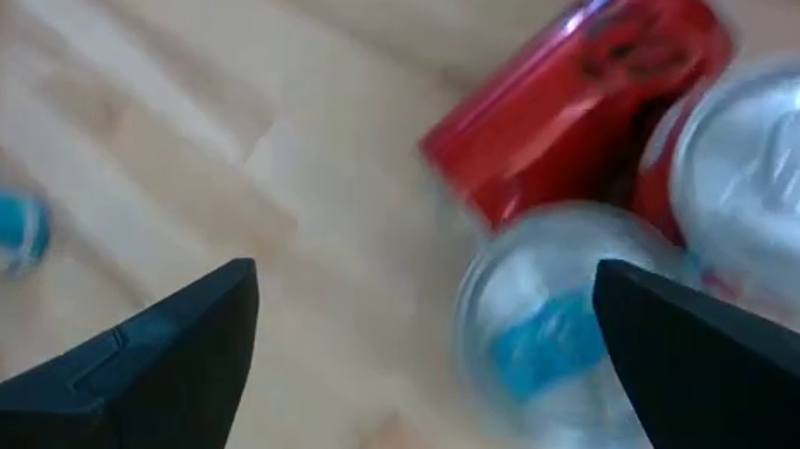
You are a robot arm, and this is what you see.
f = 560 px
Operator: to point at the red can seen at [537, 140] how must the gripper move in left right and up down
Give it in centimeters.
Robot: Right by 4.2 centimetres, up by 0.3 centimetres
